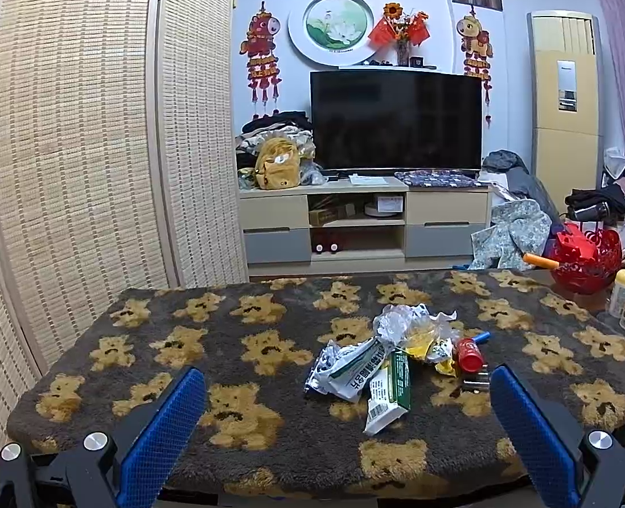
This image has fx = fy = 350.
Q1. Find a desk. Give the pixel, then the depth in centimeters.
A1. (x=258, y=414), 42.5 cm

